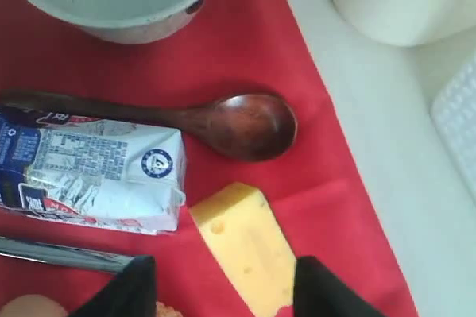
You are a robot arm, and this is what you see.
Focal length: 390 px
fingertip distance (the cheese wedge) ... 0.066 m
